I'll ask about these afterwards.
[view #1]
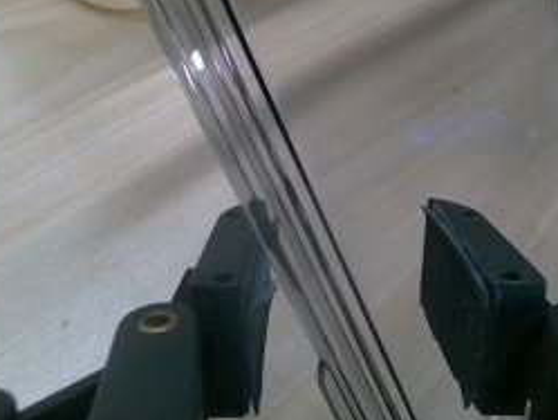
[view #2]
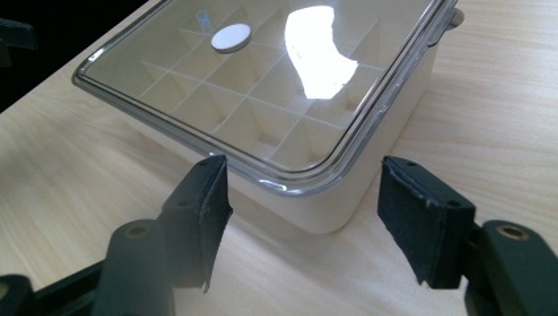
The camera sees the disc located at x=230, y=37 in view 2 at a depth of 9.3 inches.
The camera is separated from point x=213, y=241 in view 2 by 3.2 inches.
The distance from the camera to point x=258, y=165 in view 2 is 6.0 inches.
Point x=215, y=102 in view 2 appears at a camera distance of 10.8 inches.
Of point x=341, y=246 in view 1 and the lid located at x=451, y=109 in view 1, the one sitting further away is the lid located at x=451, y=109 in view 1.
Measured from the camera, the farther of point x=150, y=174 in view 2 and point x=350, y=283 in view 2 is point x=150, y=174 in view 2.
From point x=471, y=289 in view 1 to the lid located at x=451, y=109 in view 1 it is 5.8 inches.
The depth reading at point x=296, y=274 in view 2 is 7.6 inches.
